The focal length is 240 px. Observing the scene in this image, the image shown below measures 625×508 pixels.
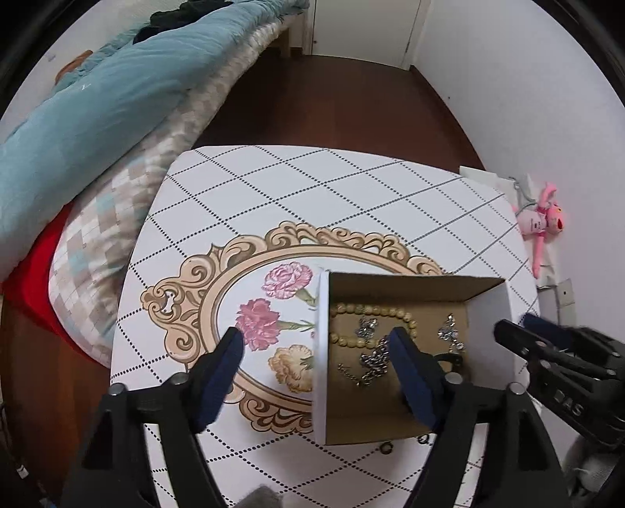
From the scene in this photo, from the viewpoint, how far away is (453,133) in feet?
3.535

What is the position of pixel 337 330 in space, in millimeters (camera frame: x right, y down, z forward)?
(21, 59, 211)

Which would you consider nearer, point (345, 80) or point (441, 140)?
point (441, 140)

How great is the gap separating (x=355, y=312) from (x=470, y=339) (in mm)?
137

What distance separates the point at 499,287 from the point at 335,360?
0.558ft

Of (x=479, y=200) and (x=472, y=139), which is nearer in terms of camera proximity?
(x=479, y=200)

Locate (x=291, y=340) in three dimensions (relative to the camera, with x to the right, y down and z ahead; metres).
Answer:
(-0.021, 0.068, 0.208)

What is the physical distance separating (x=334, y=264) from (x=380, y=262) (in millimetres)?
49

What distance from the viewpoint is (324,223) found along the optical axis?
257 mm

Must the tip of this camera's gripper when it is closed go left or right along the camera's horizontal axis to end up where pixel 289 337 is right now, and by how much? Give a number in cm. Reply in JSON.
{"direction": "left", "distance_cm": 2.3}

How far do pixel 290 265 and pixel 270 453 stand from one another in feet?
0.602

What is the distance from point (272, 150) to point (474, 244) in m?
0.298

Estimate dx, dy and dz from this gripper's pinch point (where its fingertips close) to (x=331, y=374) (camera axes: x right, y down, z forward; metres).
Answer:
(0.015, 0.062, 0.065)

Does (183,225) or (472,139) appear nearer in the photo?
(183,225)

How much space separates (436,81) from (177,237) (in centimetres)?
183.6

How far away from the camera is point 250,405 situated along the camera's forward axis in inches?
7.16

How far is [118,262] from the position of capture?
24.2 cm

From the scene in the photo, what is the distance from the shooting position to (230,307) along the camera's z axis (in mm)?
215

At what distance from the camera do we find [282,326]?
8.36 inches

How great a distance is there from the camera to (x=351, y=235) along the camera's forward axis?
25.4cm

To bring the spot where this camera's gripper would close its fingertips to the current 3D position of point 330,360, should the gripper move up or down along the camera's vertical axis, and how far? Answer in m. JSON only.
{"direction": "down", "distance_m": 0.049}

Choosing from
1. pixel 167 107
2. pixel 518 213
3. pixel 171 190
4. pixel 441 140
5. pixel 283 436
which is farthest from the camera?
pixel 441 140

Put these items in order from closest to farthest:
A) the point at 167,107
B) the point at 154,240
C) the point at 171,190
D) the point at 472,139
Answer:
the point at 154,240, the point at 171,190, the point at 167,107, the point at 472,139

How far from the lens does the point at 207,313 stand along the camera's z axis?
210 mm

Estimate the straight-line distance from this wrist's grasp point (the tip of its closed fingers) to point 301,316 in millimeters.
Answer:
88

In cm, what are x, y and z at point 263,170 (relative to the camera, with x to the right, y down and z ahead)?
(-6.4, -11.9, 28.1)

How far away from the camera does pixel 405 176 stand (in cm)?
29.7
